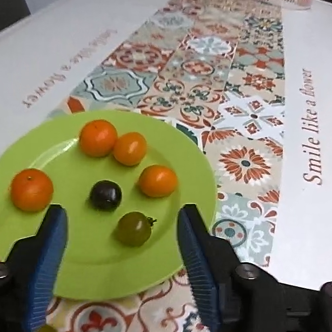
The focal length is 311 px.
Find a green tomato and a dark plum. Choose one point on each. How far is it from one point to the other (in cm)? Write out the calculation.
Green tomato: at (133, 229), depth ≈ 23.6 cm
Dark plum: at (105, 195), depth ≈ 26.5 cm
Offset in the image plane ≈ 3.2 cm
Depth offset = 26.5 - 23.6 = 2.9 cm
Distance = √(offset in the image plane² + depth offset²) = √(3.2² + 2.9²) = 4.3 cm
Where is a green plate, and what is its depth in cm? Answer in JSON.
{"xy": [97, 279], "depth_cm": 21.3}
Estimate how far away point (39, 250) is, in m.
0.09
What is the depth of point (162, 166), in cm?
28.1
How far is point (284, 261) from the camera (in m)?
0.23
